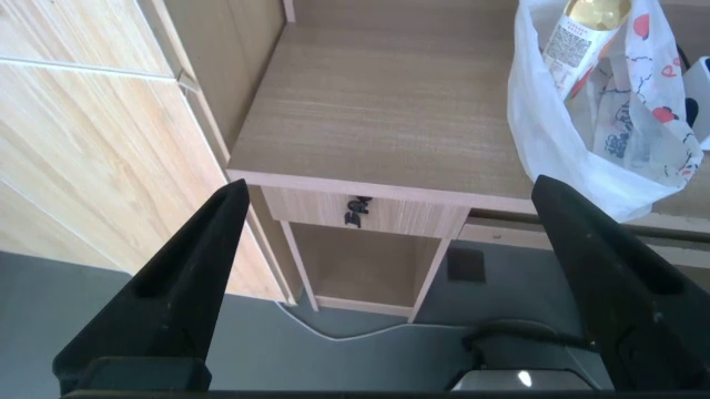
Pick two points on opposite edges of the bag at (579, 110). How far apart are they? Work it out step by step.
Real size ≈ 20.4 cm
Edge pixels: (507, 110), (685, 110)
Apparent size = 685 − 507 = 178 px
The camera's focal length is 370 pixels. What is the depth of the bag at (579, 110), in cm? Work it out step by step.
Distance = focal length × real size / apparent size = 370 × 20.4 / 178 = 42.4 cm
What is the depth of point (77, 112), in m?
0.448
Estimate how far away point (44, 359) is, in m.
0.991
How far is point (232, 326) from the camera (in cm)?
103.5
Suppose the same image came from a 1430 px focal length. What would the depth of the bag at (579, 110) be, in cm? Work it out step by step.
Distance = focal length × real size / apparent size = 1430 × 20.4 / 178 = 163.9 cm
